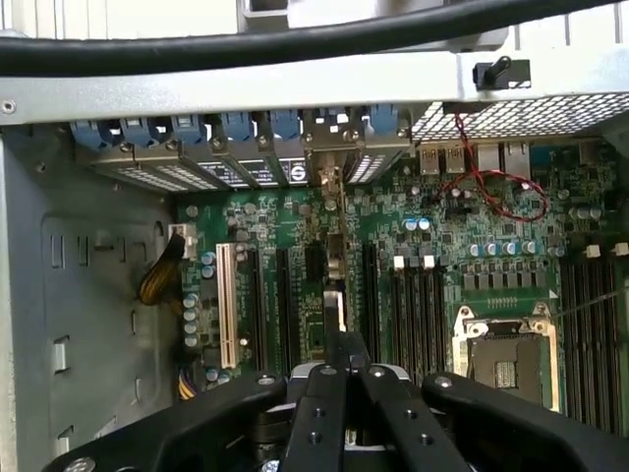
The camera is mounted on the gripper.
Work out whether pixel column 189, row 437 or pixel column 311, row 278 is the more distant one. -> pixel column 311, row 278
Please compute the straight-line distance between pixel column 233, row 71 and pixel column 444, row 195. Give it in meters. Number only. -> 0.194
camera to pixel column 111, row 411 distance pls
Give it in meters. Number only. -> 0.195
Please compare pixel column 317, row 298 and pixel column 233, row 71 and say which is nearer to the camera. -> pixel column 233, row 71
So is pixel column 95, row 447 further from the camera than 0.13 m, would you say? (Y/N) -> N
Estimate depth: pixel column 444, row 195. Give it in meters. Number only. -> 0.278
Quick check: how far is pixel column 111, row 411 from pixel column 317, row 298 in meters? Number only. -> 0.143
